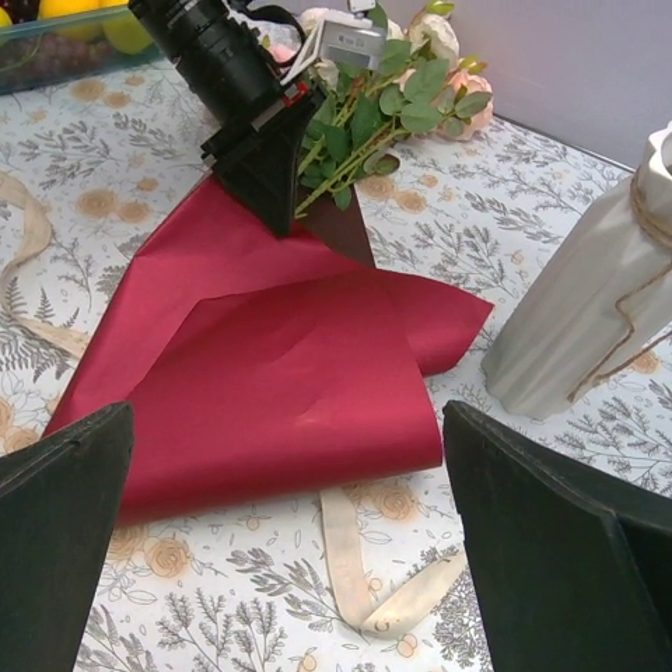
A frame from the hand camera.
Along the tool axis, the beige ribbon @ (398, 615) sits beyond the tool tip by 16mm.
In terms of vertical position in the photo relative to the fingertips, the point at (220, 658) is further down.
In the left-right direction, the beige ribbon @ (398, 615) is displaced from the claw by 74mm to the right.
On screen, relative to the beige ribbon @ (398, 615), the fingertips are higher.
